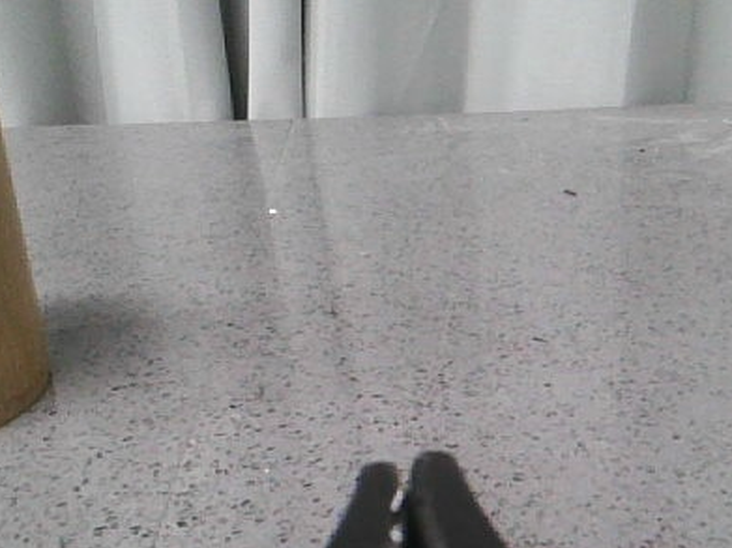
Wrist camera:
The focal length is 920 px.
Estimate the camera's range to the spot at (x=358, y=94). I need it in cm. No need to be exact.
67 cm

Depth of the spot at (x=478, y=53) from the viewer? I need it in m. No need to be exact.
0.70 m

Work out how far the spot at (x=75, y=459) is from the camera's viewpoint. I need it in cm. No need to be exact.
29 cm

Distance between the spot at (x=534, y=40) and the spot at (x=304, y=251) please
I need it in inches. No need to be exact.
13 in

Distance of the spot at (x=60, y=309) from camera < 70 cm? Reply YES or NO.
YES

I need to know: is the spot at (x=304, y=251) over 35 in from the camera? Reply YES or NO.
NO

